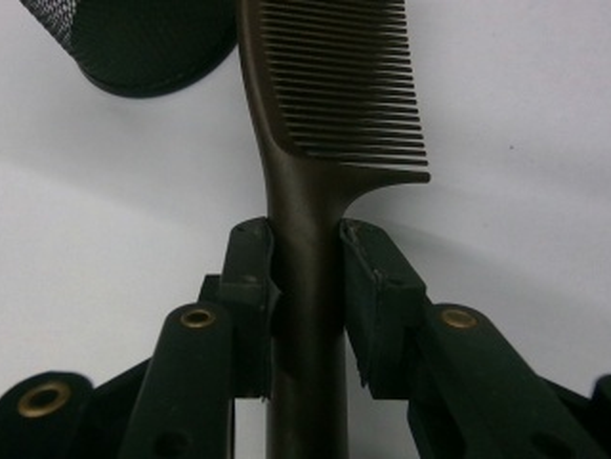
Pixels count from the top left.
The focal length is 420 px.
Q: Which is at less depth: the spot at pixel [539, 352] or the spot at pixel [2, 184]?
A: spot at pixel [539, 352]
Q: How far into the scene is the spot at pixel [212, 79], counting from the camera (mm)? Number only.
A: 168
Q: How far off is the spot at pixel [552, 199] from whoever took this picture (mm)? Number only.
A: 140
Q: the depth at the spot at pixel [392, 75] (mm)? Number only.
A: 102
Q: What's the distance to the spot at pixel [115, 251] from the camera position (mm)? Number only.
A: 150
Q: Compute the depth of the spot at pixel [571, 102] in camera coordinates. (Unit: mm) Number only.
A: 149
